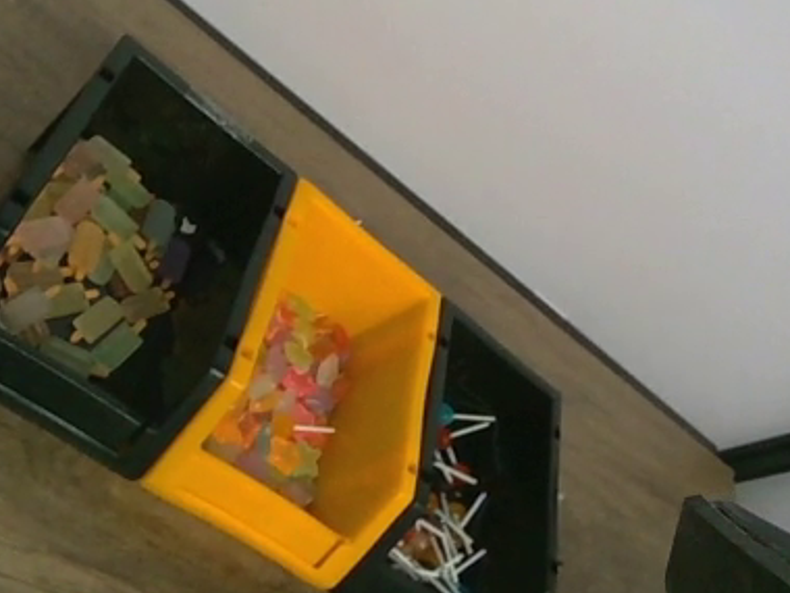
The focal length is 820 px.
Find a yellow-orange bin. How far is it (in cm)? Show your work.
Pixel: (327, 261)
Endpoints: (248, 543), (399, 258)
Apparent size = sqrt((399 - 248)**2 + (543 - 258)**2) = 323 px
True size ~ 18.4 cm
Distance = focal length * true size / apparent size = 820 * 18.4 / 323 = 46.7 cm
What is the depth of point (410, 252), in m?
0.642
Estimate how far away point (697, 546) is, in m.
0.089
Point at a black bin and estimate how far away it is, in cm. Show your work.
Pixel: (194, 157)
Endpoints: (19, 410), (229, 123)
Apparent size = sqrt((229 - 19)**2 + (410 - 123)**2) = 356 px
True size ~ 18.1 cm
Distance = focal length * true size / apparent size = 820 * 18.1 / 356 = 41.7 cm
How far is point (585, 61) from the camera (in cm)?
58.5
